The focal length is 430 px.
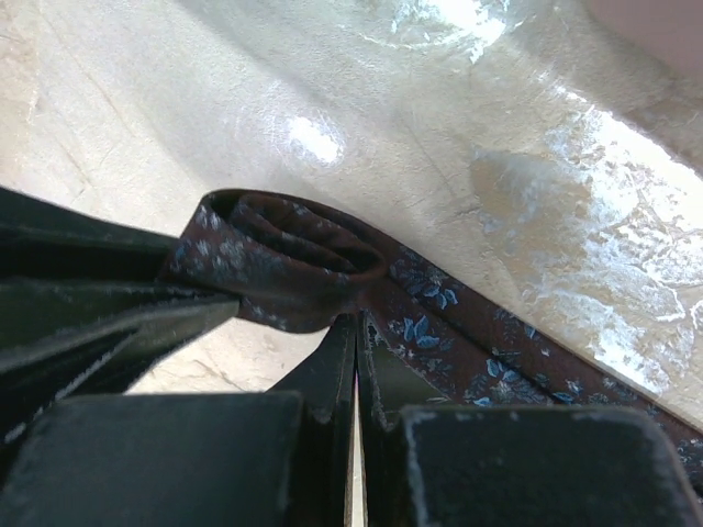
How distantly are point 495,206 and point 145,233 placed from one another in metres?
0.112

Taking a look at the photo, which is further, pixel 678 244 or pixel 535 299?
pixel 535 299

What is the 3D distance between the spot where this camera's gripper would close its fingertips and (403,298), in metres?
0.027

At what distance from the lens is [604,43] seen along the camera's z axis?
12.8 cm

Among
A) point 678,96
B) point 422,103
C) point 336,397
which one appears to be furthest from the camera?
point 422,103

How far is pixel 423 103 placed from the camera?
0.152m

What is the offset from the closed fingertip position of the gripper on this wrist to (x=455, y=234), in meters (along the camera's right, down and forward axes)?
(0.037, -0.031, 0.011)

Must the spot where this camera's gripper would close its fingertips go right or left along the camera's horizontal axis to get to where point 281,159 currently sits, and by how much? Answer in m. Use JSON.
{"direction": "left", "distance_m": 0.031}

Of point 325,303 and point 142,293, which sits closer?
point 142,293

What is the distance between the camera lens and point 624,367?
15.0 cm

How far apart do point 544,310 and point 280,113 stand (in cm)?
12.7

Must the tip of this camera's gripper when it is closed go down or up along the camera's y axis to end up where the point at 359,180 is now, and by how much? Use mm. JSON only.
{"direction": "up", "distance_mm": 53}

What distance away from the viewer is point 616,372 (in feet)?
0.495

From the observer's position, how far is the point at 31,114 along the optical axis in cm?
22.9

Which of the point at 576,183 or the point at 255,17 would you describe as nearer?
the point at 576,183

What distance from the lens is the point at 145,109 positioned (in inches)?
7.86

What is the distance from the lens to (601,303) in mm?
147

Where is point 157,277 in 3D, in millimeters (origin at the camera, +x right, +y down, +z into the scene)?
(-55, 2, 117)

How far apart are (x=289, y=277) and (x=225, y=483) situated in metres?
0.091

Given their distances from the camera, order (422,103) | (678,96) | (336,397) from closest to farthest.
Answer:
(336,397), (678,96), (422,103)

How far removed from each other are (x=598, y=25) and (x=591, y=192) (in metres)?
0.049

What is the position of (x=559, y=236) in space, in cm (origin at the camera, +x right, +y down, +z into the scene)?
(6.8, -1.2, 14.7)

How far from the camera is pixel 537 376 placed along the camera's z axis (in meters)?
0.157

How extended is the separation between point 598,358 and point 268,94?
0.160 metres

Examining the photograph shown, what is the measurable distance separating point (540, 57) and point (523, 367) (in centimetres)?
10.6

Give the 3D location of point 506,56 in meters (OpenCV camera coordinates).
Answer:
(0.047, -0.069, 0.138)

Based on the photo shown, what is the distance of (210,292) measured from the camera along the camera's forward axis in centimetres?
11.9
